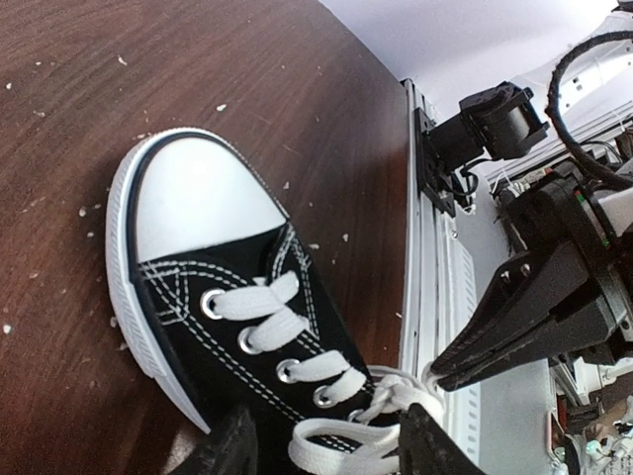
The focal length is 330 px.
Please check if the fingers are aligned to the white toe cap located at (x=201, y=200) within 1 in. nope
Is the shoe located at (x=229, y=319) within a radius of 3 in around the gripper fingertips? yep
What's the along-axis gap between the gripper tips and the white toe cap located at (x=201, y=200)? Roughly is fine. 4 cm
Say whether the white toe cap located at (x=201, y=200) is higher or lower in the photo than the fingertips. higher
